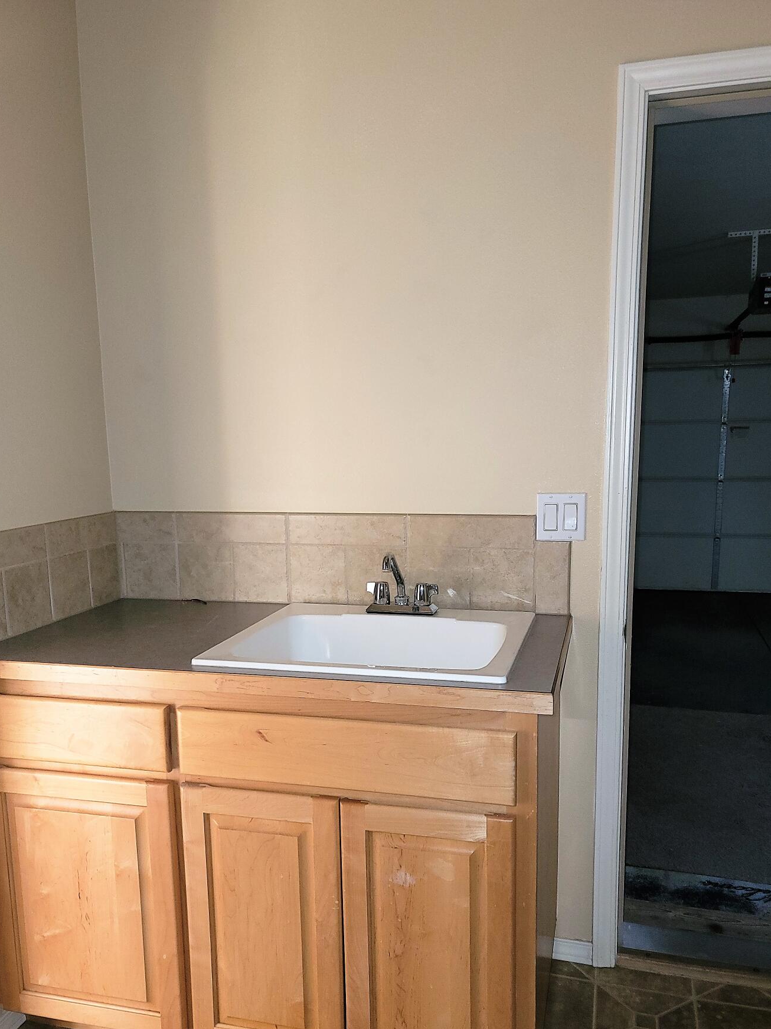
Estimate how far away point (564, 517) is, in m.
2.036
